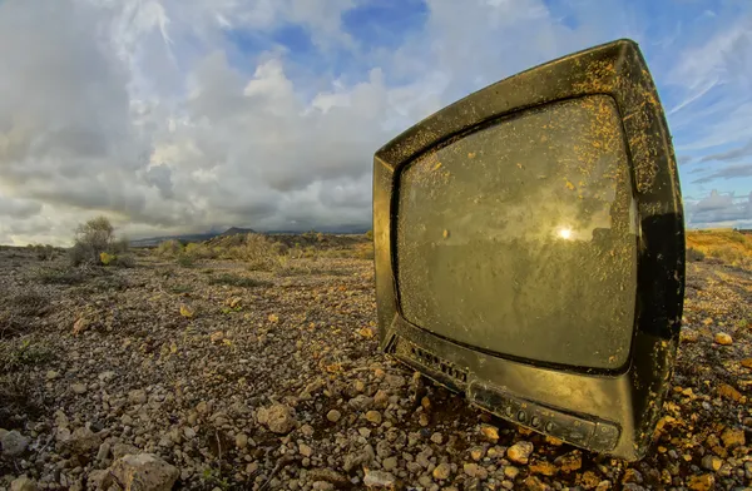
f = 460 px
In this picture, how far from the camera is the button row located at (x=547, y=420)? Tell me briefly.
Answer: Depth: 44.0 cm.
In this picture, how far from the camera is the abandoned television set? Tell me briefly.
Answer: Depth: 44.2 cm.
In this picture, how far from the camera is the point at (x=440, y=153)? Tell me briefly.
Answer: Depth: 55.8 cm.
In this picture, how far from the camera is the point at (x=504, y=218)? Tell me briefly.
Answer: Depth: 46.9 cm.
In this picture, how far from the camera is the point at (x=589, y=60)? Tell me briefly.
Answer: Depth: 38.9 cm.
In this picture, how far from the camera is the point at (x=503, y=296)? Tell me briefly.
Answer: Depth: 48.1 cm.
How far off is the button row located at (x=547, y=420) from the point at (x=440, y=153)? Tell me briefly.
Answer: About 31.7 cm.
